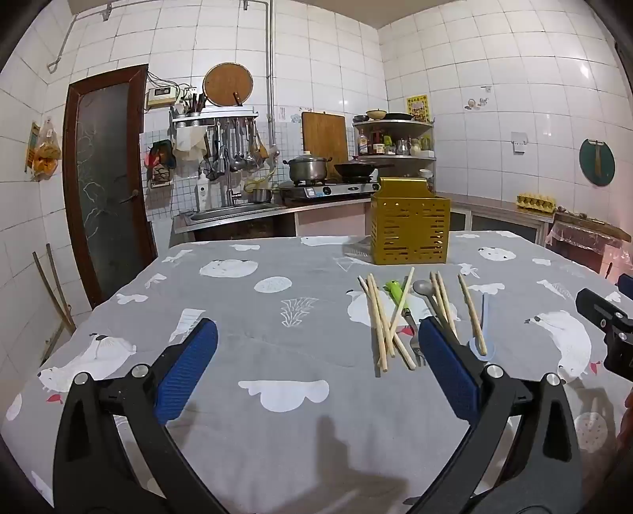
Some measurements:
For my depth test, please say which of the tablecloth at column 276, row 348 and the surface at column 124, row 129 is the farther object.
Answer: the surface at column 124, row 129
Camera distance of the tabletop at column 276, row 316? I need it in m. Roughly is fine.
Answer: roughly 0.30 meters
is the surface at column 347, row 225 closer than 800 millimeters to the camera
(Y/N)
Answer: N
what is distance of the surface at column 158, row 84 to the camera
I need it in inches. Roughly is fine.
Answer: roughly 42 inches
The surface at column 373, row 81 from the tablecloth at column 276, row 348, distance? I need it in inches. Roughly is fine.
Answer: roughly 104 inches
